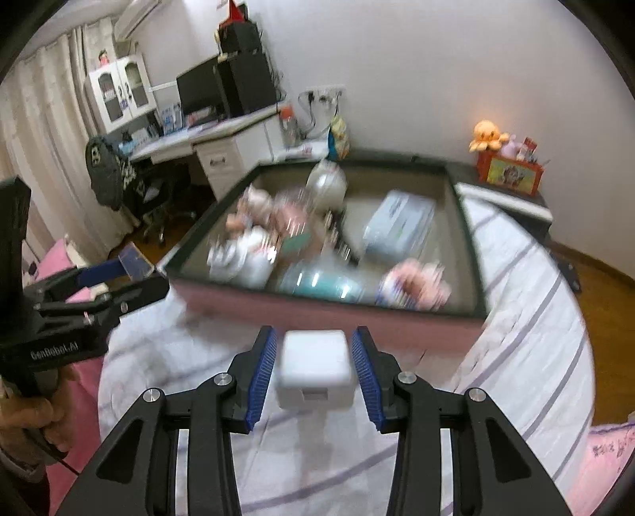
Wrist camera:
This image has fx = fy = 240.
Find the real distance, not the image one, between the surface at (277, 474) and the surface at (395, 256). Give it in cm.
The Euclidean distance from the surface at (277, 474) to the surface at (395, 256) measures 21.0 cm.

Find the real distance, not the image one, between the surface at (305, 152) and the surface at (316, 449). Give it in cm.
The Euclidean distance from the surface at (305, 152) to the surface at (316, 449) measures 131.8 cm.

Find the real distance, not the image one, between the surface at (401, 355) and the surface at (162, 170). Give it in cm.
The Euclidean distance from the surface at (401, 355) to the surface at (162, 170) measures 201.5 cm.

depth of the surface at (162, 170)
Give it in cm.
The estimated depth of the surface at (162, 170) from the camera is 151.9 cm.

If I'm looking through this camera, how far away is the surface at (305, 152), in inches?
From where the picture was taken, the surface at (305, 152) is about 47.6 in away.

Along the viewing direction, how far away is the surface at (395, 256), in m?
Along the camera's viewing axis, the surface at (395, 256) is 0.224 m out.

